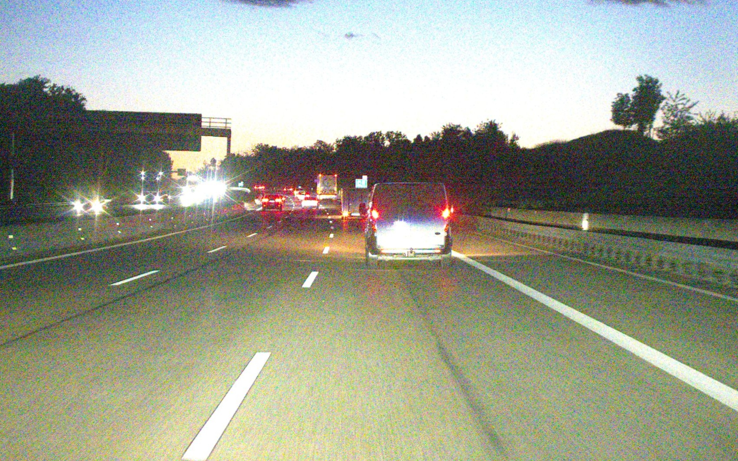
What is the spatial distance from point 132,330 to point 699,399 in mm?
8087

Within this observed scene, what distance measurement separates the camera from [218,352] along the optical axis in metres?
15.5

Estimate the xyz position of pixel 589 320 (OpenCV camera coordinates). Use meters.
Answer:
(2.85, 1.16, 19.39)

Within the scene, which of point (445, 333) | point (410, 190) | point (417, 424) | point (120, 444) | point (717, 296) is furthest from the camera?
point (410, 190)

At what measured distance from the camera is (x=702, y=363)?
1444cm

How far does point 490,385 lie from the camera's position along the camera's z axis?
12.7 metres

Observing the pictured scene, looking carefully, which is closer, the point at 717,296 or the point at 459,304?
the point at 459,304

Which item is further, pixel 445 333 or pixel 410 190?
pixel 410 190

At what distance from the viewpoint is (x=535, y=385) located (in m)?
12.7

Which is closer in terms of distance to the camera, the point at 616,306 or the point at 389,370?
the point at 389,370

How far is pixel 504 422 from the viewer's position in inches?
417

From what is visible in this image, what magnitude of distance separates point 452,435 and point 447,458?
2.86ft

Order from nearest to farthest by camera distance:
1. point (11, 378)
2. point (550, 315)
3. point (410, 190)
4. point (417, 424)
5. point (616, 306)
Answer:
1. point (417, 424)
2. point (11, 378)
3. point (550, 315)
4. point (616, 306)
5. point (410, 190)

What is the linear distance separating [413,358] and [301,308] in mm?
6925

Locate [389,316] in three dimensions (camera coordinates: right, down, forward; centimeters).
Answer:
(27, 115, 2021)

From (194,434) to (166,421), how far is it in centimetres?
51

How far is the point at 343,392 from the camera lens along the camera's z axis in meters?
12.2

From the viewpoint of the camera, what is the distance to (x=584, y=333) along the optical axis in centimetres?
1776

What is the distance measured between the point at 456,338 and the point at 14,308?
7.43 m

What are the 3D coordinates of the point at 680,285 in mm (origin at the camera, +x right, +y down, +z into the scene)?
(5666, 1000, 27298)

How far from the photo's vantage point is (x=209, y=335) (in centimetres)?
1736

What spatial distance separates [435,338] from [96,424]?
711 centimetres

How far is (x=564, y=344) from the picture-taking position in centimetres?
1644
